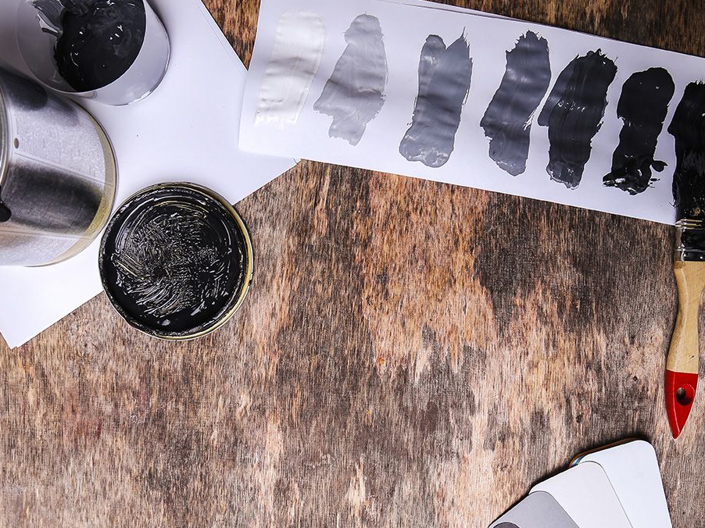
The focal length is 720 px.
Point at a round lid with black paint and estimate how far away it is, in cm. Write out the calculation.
Location: (175, 261)
Endpoints: (172, 183), (180, 338)
Span in the image = sqrt((180 - 172)^2 + (338 - 183)^2) = 155 px
Real span ≈ 9.8 cm
Distance = focal length * real span / span in the image = 720 * 9.8 / 155 = 45.5 cm
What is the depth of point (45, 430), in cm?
46.9
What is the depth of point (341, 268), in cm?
46.5
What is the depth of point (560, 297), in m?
0.47
